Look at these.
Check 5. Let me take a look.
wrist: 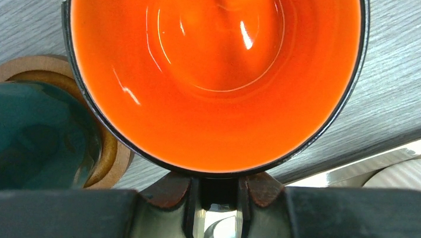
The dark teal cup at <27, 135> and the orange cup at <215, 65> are 10 cm apart.
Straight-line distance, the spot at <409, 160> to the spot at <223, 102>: 14 cm.
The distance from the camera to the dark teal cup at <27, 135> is 12 cm.
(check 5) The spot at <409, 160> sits 17 cm from the camera.
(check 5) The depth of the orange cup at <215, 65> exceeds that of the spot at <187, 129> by 4 cm.
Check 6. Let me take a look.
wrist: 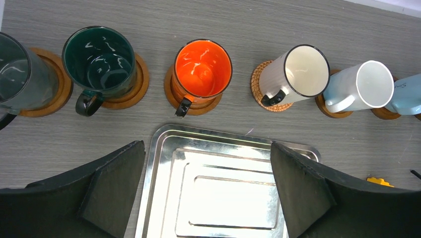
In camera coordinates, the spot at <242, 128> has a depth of 42 cm.
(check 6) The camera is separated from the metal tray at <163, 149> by 38 cm.
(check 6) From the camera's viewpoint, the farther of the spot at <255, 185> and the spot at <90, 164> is the spot at <255, 185>.
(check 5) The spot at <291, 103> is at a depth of 11 cm.
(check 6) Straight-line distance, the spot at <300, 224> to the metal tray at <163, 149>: 31 cm.
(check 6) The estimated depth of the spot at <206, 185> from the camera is 39 cm.
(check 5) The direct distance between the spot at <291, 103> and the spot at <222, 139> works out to 3 cm.
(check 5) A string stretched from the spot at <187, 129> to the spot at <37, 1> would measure 14 cm.
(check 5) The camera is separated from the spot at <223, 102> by 14 cm.
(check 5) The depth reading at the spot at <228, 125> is 12 cm.
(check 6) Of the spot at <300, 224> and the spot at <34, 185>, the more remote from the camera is the spot at <300, 224>.
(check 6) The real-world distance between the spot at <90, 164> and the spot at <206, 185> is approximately 31 cm.
